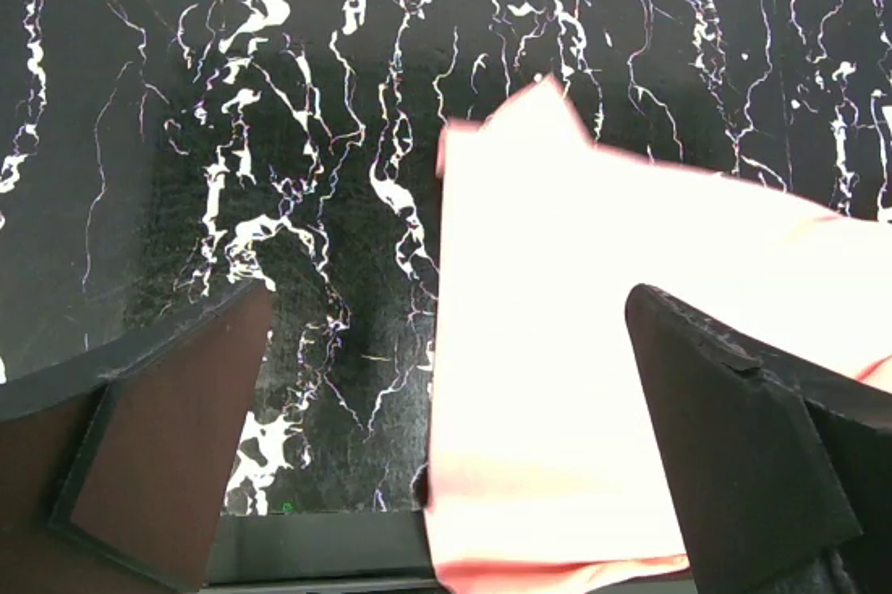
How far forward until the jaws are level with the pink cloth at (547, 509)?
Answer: ~2.4 centimeters
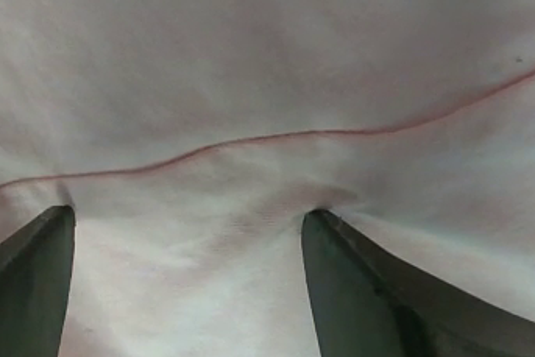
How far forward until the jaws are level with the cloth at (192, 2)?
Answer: ~1.1 centimeters
